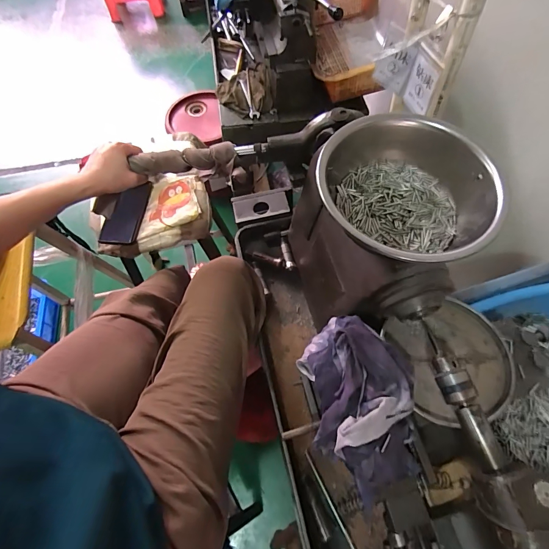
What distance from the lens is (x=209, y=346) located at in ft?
1.510

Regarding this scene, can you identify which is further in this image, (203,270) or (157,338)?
(157,338)

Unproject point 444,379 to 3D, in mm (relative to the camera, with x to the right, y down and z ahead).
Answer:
(173, 105, 360)

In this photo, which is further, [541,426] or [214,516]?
[541,426]

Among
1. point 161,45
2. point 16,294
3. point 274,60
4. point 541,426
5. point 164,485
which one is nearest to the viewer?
point 164,485

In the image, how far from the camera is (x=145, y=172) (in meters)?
0.521

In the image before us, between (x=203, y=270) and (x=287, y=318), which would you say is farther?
(x=287, y=318)

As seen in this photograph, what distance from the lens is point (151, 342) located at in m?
0.592

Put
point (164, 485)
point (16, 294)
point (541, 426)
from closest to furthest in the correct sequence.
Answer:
1. point (164, 485)
2. point (541, 426)
3. point (16, 294)

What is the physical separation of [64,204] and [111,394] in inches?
10.35

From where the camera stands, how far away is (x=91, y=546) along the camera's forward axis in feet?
0.867

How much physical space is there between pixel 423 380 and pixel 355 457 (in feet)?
0.448

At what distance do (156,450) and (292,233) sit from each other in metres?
0.440

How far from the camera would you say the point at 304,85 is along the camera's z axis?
0.795 m

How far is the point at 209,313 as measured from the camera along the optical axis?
48.9cm

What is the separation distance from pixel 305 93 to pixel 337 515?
0.842 m

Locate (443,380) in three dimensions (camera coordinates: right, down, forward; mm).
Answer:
(171, 106, 360)

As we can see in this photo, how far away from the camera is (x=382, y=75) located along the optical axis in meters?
0.589

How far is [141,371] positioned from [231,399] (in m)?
0.171

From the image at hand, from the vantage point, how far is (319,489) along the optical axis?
1.705 ft

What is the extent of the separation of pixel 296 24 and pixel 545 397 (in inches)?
30.71

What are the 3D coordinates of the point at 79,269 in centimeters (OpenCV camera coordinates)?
(-49.5, -1.5, 87.5)

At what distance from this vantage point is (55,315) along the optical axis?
4.213 feet
